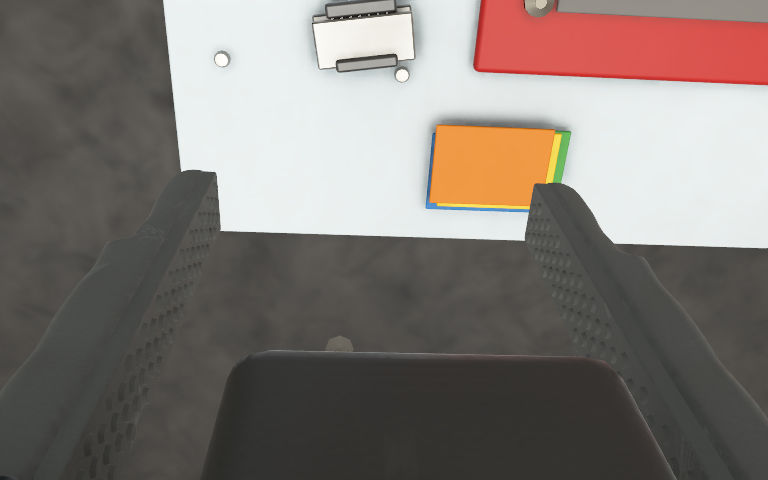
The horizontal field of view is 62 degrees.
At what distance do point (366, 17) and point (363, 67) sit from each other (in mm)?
26

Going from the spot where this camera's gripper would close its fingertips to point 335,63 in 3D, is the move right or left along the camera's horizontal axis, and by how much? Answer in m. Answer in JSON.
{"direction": "left", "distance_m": 0.024}

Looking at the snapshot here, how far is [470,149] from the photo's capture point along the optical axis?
14.90 inches

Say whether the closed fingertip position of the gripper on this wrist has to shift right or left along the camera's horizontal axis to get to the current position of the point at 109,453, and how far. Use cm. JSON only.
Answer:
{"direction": "left", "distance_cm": 3.7}

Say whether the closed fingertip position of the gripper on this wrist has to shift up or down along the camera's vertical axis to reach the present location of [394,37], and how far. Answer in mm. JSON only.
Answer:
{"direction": "up", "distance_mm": 100}

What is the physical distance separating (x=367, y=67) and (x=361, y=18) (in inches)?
0.99

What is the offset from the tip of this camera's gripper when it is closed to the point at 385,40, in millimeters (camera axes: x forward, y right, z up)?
(178, 3, 99)

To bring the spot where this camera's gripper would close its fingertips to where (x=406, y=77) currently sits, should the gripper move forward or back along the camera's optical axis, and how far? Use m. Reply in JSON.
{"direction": "forward", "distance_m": 0.195}

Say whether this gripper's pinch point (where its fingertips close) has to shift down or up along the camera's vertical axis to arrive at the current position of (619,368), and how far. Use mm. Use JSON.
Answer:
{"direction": "down", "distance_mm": 31}

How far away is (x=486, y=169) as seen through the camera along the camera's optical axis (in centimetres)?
38.5

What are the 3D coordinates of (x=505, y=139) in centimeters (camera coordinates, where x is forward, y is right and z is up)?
(37.6, 7.1, 5.9)

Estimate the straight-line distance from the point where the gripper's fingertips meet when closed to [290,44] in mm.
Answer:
218

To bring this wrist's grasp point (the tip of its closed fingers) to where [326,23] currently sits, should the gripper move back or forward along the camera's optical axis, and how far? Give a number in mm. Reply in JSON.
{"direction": "forward", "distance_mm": 172}

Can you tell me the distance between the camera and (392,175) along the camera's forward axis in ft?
1.30

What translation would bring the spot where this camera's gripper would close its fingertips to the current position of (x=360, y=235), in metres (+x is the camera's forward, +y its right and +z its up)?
(0.255, -0.013, -0.006)

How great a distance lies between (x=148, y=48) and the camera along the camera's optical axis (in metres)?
0.36

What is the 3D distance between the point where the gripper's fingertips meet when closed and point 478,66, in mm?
216

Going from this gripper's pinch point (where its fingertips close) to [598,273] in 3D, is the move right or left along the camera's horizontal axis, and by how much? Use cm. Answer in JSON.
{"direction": "right", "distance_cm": 4.5}

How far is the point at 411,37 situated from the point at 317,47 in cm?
5.1

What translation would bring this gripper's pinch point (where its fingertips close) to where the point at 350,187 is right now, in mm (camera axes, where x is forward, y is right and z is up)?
(230, -19, 24)
